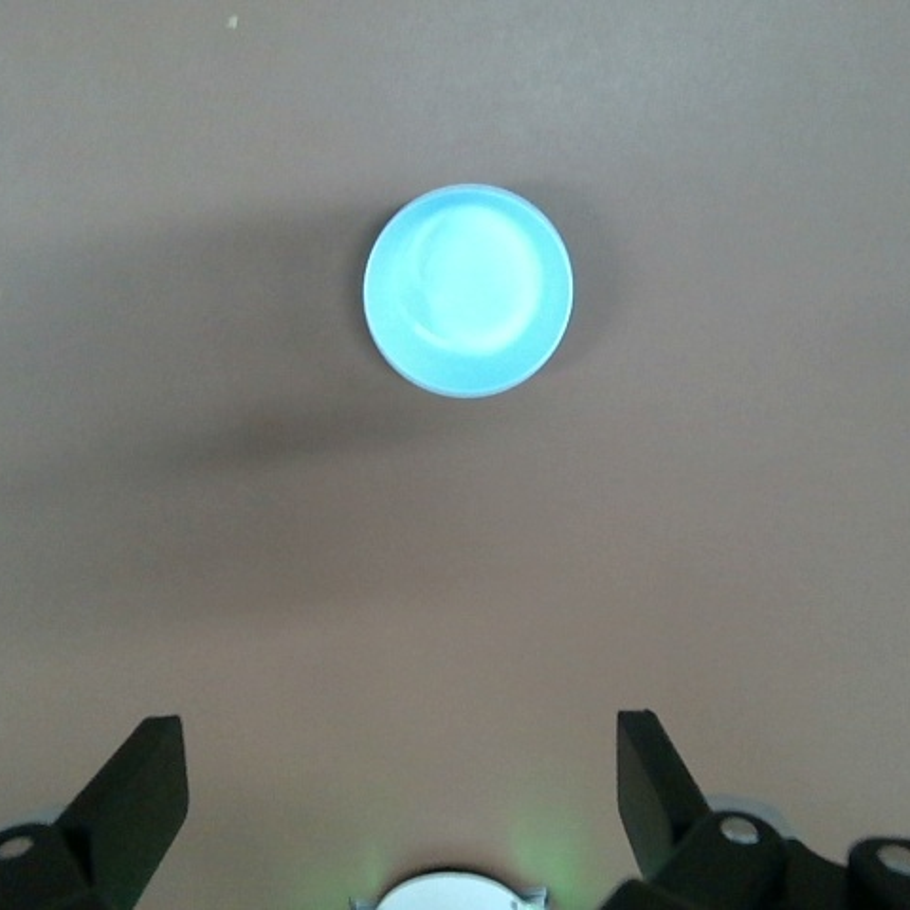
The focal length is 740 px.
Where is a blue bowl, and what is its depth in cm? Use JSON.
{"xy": [469, 273], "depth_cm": 45.7}
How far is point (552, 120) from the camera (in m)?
0.42
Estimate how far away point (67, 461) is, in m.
0.51
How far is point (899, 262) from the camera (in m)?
0.45
